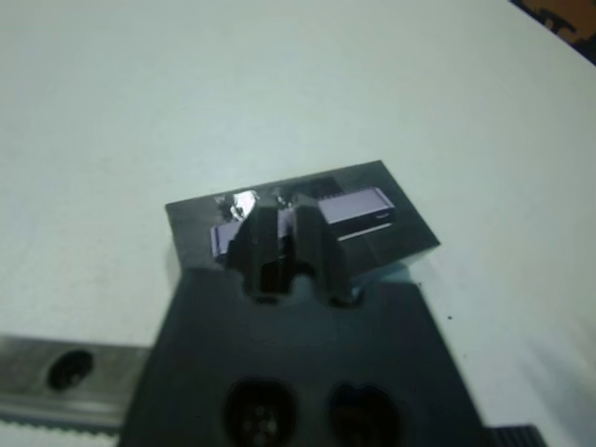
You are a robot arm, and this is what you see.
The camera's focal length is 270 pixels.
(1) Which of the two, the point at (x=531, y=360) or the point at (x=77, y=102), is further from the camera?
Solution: The point at (x=77, y=102).
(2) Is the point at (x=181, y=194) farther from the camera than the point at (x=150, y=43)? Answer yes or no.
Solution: No.
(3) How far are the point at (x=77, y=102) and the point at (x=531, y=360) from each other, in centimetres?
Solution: 29.0 cm.
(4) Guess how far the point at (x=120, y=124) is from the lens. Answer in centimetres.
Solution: 16.4 cm.
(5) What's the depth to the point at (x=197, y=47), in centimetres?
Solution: 22.1 cm.
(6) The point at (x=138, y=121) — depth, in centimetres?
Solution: 16.8 cm.
